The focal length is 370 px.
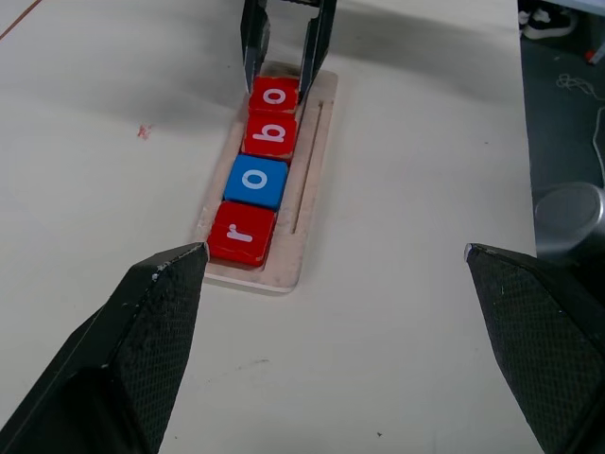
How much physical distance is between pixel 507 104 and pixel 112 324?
303 millimetres

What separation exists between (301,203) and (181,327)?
5.44 inches

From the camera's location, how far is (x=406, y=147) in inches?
9.66

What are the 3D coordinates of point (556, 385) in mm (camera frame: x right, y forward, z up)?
(47, 68, -29)

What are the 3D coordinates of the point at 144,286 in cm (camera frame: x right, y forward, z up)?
(-3.0, 6.9, -1.1)

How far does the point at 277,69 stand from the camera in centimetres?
26.3

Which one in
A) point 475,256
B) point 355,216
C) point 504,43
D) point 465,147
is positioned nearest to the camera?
point 475,256

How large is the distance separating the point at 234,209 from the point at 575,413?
16.7cm

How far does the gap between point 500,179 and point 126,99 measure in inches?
9.74

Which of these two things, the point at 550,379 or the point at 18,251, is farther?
the point at 18,251

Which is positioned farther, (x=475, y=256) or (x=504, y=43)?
(x=504, y=43)

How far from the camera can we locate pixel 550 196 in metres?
0.401

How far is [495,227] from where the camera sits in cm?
22.3

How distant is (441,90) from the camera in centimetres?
27.5

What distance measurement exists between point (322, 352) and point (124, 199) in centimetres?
13.5

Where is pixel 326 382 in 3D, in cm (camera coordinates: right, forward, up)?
(1.1, 17.3, -7.2)

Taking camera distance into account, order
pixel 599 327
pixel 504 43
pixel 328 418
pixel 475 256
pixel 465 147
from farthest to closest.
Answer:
pixel 504 43 → pixel 465 147 → pixel 328 418 → pixel 475 256 → pixel 599 327

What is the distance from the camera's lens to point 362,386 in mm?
174

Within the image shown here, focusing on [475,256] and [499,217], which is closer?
[475,256]

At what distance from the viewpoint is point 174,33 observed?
0.270 metres

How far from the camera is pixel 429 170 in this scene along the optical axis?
0.238 m

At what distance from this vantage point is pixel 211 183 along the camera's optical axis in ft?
0.710

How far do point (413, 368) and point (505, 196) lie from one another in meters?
0.128
